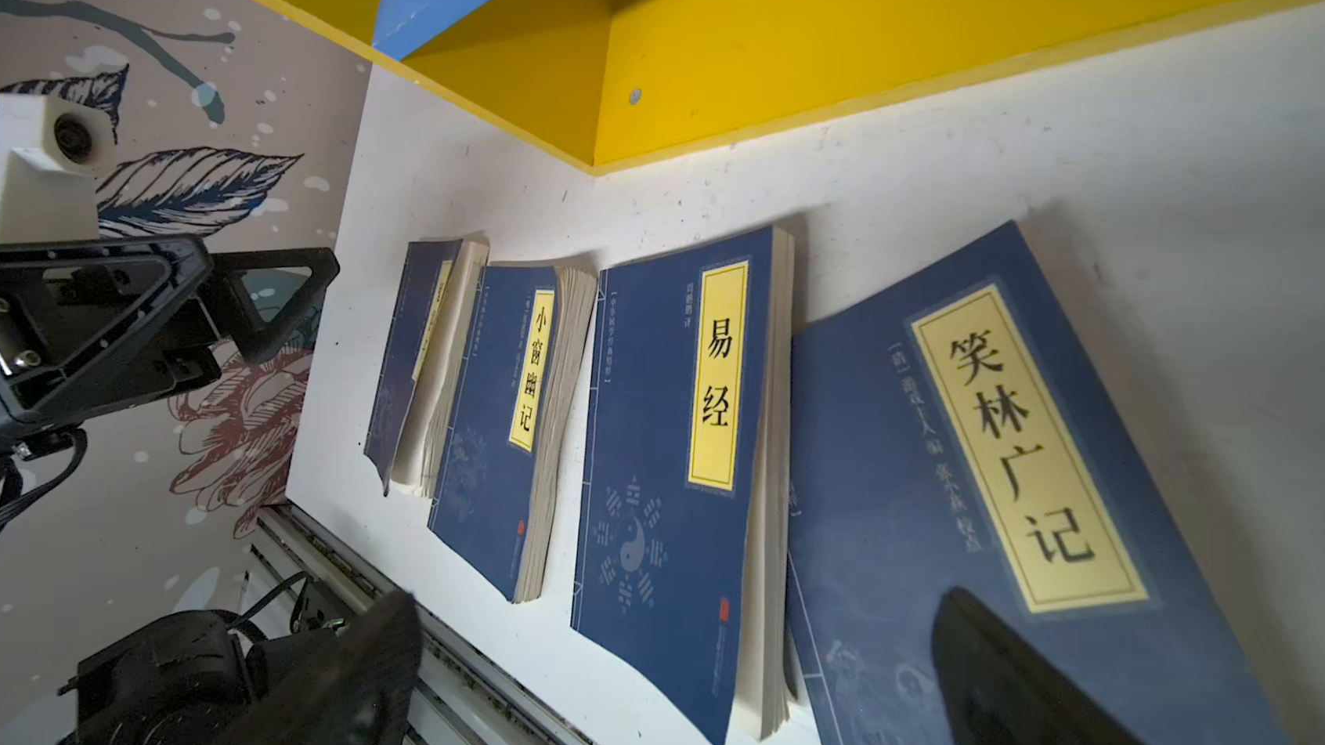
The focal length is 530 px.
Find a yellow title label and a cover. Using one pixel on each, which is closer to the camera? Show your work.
Yellow title label: at (542, 316), depth ≈ 33.0 cm
Cover: at (970, 473), depth ≈ 17.3 cm
Depths: 17.3 < 33.0
Answer: cover
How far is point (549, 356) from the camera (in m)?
0.316
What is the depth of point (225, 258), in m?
0.303
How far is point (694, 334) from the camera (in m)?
0.253
